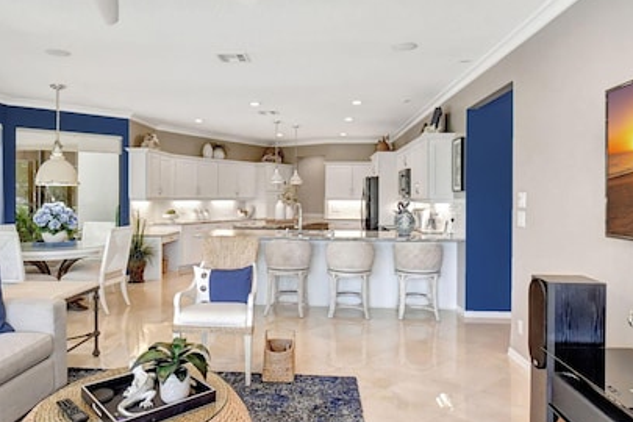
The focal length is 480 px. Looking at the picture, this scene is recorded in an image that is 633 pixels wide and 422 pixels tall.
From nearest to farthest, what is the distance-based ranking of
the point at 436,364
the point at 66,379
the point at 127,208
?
the point at 66,379 < the point at 436,364 < the point at 127,208

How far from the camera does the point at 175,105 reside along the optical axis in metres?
6.93

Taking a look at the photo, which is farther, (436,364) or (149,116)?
(149,116)

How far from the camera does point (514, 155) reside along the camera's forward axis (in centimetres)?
401

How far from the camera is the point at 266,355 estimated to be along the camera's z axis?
353cm

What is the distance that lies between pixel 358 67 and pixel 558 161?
237 centimetres

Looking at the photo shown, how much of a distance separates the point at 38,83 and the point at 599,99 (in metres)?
5.74

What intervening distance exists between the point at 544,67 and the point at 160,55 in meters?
3.32

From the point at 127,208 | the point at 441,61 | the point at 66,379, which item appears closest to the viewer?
the point at 66,379

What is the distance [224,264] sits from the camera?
4.35 meters

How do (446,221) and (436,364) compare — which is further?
(446,221)

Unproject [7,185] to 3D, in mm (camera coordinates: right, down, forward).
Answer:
(-4215, -354, 6407)

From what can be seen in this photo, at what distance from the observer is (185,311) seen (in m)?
3.60

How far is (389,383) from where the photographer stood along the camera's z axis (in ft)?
11.6

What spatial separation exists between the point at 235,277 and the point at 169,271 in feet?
16.0

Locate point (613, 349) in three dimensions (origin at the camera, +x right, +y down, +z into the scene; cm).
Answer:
(149, 69, 251)

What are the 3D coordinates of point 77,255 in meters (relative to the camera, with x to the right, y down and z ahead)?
(-2.42, 0.45, 4.81)

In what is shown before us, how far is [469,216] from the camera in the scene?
5352 millimetres

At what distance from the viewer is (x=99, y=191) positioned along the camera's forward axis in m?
7.80

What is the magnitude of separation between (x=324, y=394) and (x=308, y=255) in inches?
90.4

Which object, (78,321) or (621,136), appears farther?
(78,321)

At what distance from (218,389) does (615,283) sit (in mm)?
2170

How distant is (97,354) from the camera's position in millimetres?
4028
